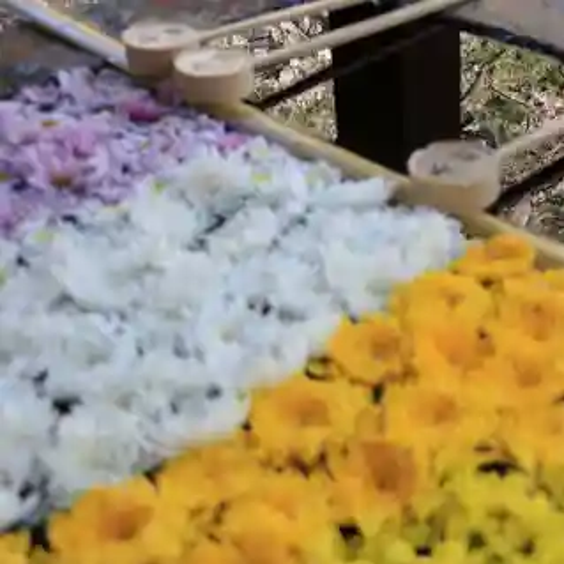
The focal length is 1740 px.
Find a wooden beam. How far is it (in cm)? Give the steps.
Position in the image: (396, 91)
Edge pixels: (384, 165), (409, 25)
Size in the image = √((409 - 384)² + (165 - 25)²) = 142 px
Actual size ≈ 14.4 cm
Depth = focal length × actual size / size in the image = 1740 × 14.4 / 142 = 176.5 cm
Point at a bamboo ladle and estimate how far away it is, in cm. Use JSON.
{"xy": [483, 163], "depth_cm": 139.2}
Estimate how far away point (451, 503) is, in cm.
110.7
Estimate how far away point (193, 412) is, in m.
1.180
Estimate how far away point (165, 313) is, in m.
1.276
